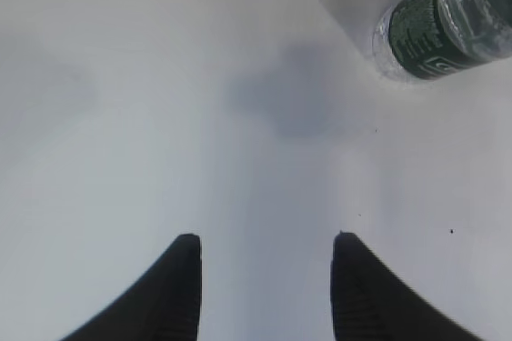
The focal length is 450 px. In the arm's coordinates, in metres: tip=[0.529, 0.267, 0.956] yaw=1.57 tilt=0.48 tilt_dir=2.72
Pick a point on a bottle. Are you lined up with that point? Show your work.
Bottle: at (484, 12)
Spot straight below the gripper: (206, 213)
Gap right in the image ~ 0.123 m
Gap up in the image ~ 0.105 m
Image right, in the arm's axes = (cos(yaw), sin(yaw)) = (cos(1.57), sin(1.57)) = (0.001, 1.000)
Image up, in the arm's axes = (-sin(yaw), cos(yaw)) = (-1.000, 0.001)
Move = gap right * image right + gap up * image up = 0.123 * (0.001, 1.000) + 0.105 * (-1.000, 0.001) = (-0.105, 0.123) m
New position = tip + move = (0.529, 0.267) + (-0.105, 0.123) = (0.424, 0.390) m
Distance to move = sqrt((-0.105)**2 + 0.123**2) = 0.162 m
Lined up (within 0.02 m)? 0.162 >= 0.02, so no
